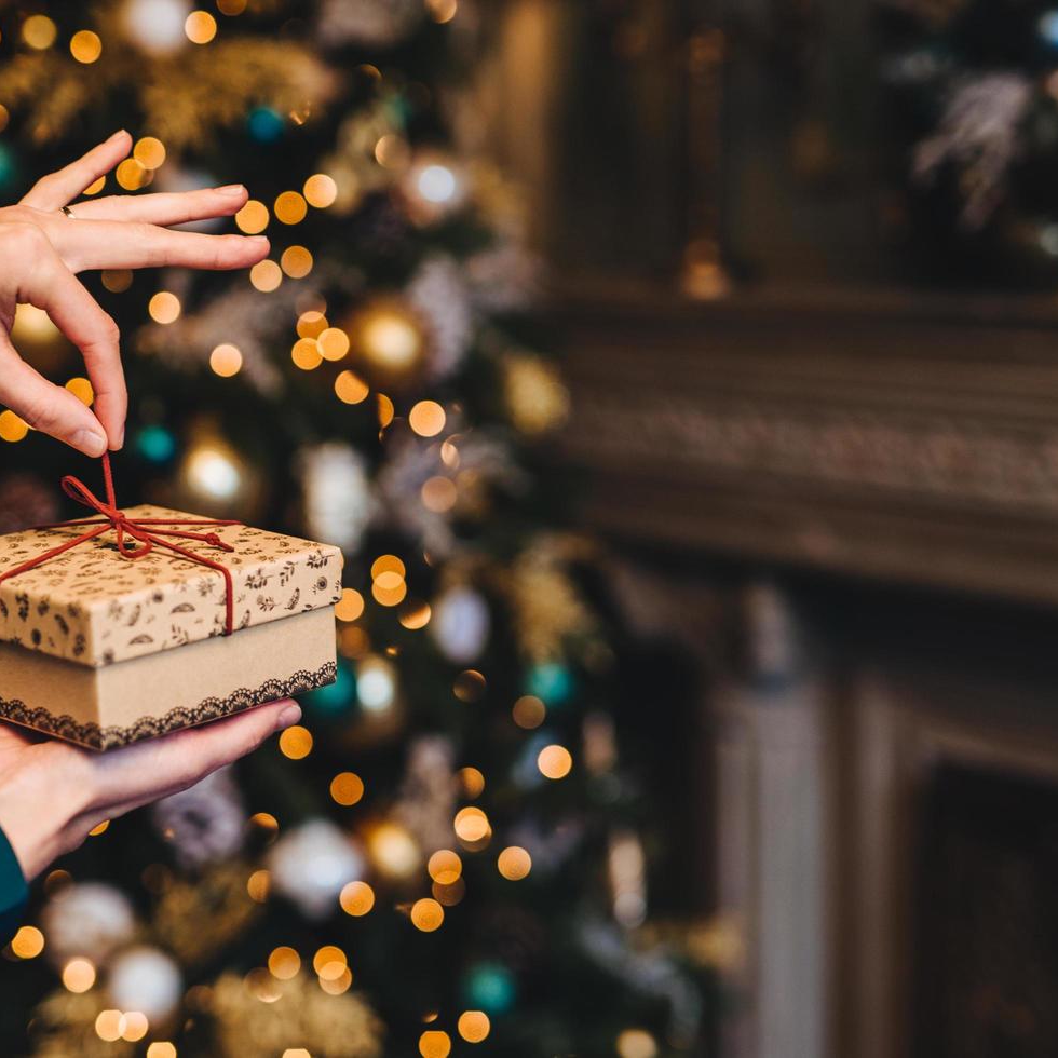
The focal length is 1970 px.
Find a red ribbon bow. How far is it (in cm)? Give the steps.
Location: (131, 531)
Edge pixels: (36, 526), (232, 547)
Size in the image = sqrt((232 - 36)**2 + (547 - 526)**2) = 197 px
Actual size ~ 7.2 cm
Distance from the camera = focal length * actual size / size in the image = 1970 * 7.2 / 197 = 72.0 cm
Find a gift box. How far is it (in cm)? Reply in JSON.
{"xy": [124, 622], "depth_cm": 65.4}
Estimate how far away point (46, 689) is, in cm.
67.3
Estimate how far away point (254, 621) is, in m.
0.699
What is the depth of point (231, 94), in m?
1.050
